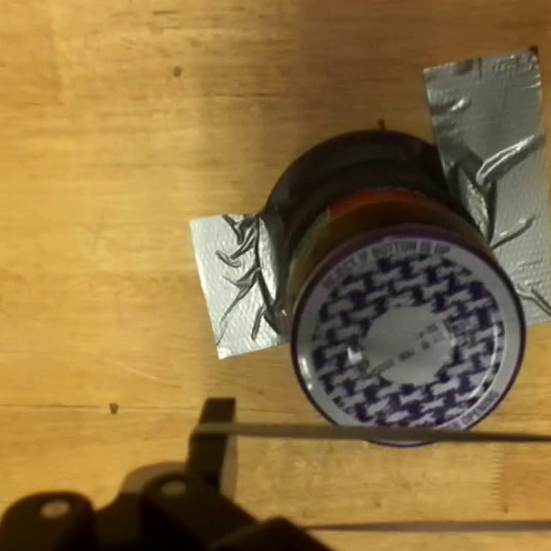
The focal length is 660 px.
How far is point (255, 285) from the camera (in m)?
0.318
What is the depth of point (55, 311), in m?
0.330
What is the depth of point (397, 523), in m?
0.366
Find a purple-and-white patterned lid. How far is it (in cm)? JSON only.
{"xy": [409, 314], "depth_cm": 17.7}
